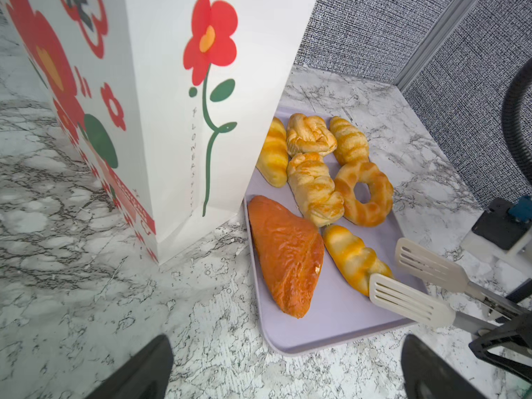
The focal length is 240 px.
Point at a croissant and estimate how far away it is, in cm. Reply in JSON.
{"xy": [352, 258], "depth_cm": 30.7}
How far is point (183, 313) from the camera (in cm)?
23.9
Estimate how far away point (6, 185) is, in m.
0.23
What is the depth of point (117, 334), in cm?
21.2
